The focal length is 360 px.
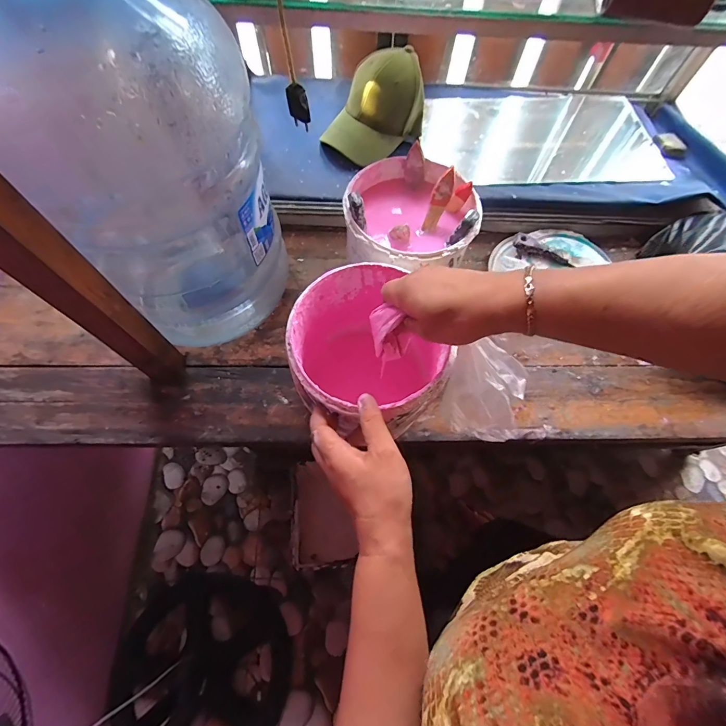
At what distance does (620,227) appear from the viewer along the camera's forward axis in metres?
0.64

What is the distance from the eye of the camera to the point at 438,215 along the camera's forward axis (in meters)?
0.47

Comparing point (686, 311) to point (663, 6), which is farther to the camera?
point (663, 6)

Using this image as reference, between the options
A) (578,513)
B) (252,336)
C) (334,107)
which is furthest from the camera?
(578,513)

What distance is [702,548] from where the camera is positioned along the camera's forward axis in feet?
0.68

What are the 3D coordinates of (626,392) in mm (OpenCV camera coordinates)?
(403, 45, 553)

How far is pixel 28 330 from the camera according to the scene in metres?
0.56

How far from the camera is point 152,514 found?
3.439 ft

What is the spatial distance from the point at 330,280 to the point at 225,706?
3.521 ft

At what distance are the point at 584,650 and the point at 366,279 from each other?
376 mm

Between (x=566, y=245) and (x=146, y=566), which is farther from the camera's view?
(x=146, y=566)

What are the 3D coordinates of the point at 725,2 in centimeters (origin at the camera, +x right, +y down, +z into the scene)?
(41.6, -41.3, 41.6)

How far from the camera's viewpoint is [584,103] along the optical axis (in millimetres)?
814

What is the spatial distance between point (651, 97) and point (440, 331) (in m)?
0.93

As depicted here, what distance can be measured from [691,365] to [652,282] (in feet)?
0.25

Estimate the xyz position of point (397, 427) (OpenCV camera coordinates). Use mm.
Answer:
(40, 77, 428)

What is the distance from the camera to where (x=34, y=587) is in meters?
0.69

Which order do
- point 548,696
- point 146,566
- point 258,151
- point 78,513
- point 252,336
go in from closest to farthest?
point 548,696 → point 258,151 → point 252,336 → point 78,513 → point 146,566

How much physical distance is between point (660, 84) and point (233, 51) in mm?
925

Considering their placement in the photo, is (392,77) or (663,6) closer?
(663,6)

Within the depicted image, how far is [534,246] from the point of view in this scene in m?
0.61

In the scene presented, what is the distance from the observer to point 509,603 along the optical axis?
0.24 metres

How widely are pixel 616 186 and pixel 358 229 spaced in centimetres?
53.9
